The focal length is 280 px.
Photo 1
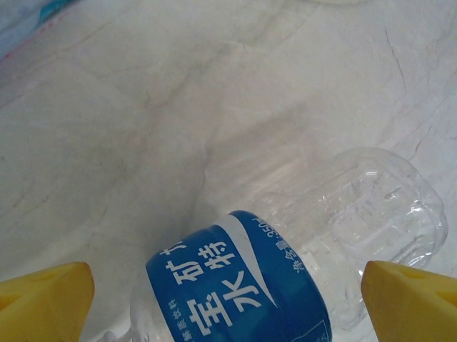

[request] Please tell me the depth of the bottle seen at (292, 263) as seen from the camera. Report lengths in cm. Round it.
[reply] 9cm
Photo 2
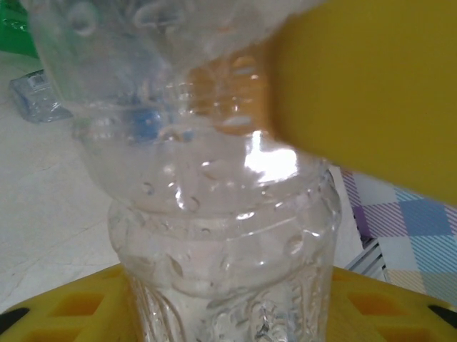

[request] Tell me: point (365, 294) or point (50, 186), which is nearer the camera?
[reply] Point (365, 294)
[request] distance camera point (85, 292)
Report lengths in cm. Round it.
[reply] 7cm
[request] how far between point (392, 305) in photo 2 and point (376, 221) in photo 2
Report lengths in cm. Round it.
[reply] 75cm
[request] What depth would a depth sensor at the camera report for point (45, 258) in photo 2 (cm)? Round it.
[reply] 29cm
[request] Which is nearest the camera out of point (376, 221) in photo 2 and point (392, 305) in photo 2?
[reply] Point (392, 305) in photo 2
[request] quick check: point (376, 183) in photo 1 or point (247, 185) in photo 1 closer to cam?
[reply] Point (247, 185) in photo 1
